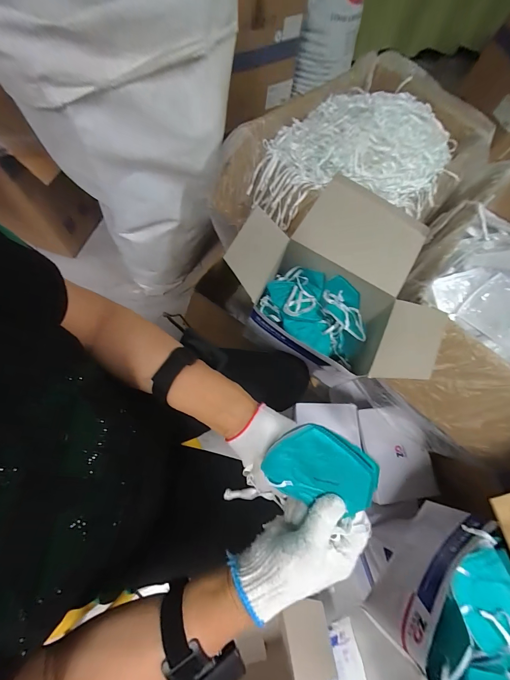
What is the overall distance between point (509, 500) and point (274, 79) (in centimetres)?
153.1

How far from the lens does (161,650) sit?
271 mm

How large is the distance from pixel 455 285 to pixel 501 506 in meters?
0.467

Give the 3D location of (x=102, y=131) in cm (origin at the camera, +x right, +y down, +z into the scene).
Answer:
(-32.2, -44.0, 62.6)

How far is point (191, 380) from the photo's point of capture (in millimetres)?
344

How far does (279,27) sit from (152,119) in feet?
2.603

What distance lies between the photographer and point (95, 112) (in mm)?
593

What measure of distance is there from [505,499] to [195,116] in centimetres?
96.6

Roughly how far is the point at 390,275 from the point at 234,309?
529 millimetres

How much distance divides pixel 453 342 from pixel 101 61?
0.869 metres

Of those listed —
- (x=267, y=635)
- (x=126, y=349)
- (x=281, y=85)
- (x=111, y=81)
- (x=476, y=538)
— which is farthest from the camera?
(x=281, y=85)

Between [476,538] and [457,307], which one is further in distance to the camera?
[457,307]

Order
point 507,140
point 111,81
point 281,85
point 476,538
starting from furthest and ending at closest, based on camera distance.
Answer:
1. point 507,140
2. point 281,85
3. point 111,81
4. point 476,538

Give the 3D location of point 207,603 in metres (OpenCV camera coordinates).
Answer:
(-0.047, 0.258, 0.290)

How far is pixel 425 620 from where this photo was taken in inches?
18.36

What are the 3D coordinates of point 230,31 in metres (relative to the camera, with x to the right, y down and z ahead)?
(-0.052, -0.648, 0.622)

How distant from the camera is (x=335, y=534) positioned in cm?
30.2

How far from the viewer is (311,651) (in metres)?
0.706

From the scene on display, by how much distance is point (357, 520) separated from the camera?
301 mm

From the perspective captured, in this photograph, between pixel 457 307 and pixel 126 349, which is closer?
pixel 126 349

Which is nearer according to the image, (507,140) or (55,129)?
(55,129)

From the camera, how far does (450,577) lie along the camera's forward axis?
18.93 inches

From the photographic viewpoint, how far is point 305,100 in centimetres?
79.6
